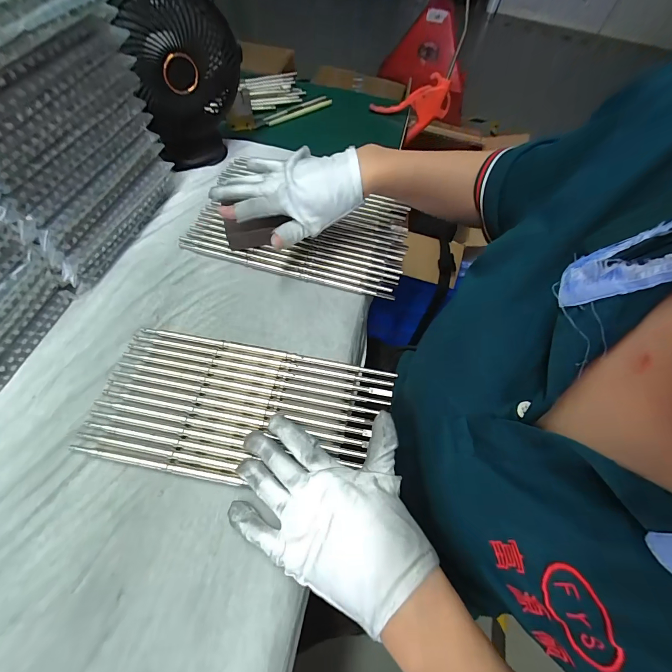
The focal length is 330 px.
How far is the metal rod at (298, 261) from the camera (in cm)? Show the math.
Edges: (184, 235), (401, 273)
Physical size ≈ 25.7 cm
Apparent size = √((401 − 184)² + (273 − 235)²) = 220 px
Distance = focal length × physical size ÷ apparent size = 330 × 25.7 ÷ 220 = 38.5 cm
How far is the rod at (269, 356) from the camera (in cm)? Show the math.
Edges: (144, 348), (398, 363)
Physical size ≈ 25.6 cm
Apparent size = √((398 − 144)² + (363 − 348)²) = 254 px
Distance = focal length × physical size ÷ apparent size = 330 × 25.6 ÷ 254 = 33.3 cm
